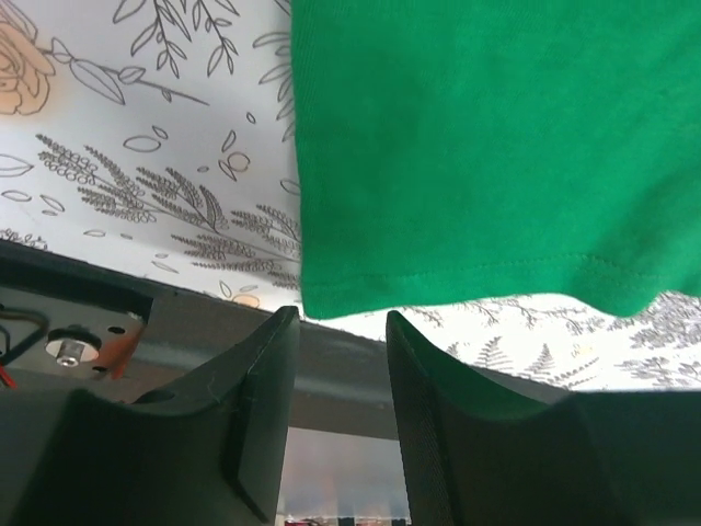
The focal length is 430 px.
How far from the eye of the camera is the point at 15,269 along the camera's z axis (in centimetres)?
14.4

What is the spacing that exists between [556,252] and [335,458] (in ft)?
0.915

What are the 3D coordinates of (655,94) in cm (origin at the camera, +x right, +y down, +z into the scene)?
(7.5, -4.1, 10.2)

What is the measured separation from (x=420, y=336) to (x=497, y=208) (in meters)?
0.047

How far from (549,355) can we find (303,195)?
169 mm

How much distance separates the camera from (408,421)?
0.095 metres

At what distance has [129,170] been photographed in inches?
4.42

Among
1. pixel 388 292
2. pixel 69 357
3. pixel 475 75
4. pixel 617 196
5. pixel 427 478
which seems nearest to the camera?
pixel 427 478

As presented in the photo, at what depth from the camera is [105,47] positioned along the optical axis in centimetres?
8.7

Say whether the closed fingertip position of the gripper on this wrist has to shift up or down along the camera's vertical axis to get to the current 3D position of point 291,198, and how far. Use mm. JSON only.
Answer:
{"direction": "up", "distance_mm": 38}

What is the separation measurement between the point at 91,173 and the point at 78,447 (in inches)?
3.85

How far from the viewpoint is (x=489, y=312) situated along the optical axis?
0.184m

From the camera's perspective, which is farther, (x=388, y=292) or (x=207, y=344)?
(x=207, y=344)

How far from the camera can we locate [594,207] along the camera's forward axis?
13.2 cm

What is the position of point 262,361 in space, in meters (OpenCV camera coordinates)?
(-0.018, 0.021, 0.096)

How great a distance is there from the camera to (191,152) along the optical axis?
0.359ft

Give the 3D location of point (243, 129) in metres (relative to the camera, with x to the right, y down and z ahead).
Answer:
(-0.024, -0.034, 0.105)

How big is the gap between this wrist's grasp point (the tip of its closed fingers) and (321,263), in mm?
20

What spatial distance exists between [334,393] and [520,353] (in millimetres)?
102

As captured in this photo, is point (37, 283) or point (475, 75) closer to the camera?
point (475, 75)

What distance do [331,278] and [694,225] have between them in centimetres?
12.2

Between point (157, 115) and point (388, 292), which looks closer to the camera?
point (157, 115)

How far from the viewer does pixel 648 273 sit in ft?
0.502

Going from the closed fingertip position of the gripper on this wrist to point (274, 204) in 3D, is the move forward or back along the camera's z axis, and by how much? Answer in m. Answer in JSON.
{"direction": "back", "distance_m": 0.024}

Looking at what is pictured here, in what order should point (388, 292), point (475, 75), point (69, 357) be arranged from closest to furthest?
point (475, 75)
point (388, 292)
point (69, 357)

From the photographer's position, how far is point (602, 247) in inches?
5.81

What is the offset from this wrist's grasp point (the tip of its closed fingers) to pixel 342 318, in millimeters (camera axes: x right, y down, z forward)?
(2, 3, 30)
